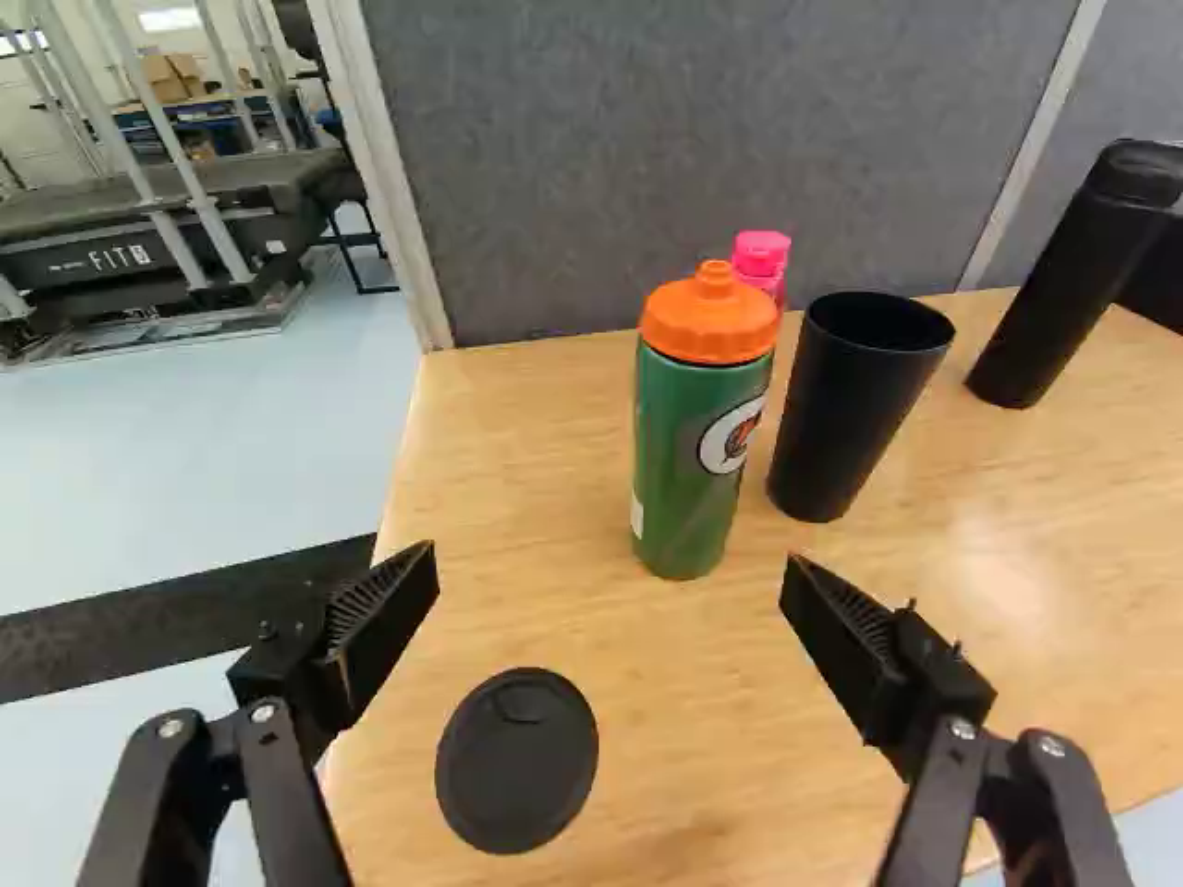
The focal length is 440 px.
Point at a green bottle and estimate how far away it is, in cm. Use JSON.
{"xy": [684, 472], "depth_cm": 25.6}
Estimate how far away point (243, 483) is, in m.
1.430
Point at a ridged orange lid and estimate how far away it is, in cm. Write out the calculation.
Location: (712, 316)
Edge pixels: (642, 312), (779, 312)
Apparent size = 779 - 642 = 137 px
Physical size ≈ 6.6 cm
Depth = focal length * physical size / apparent size = 440 * 6.6 / 137 = 21.2 cm
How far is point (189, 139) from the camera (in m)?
3.729
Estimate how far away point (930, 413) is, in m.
0.480
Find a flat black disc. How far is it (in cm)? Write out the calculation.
Location: (520, 760)
Edge pixels: (435, 761), (597, 761)
Apparent size = 597 - 435 = 162 px
Physical size ≈ 9.4 cm
Depth = focal length * physical size / apparent size = 440 * 9.4 / 162 = 25.5 cm
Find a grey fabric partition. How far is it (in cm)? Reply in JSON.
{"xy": [684, 141], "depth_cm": 52.0}
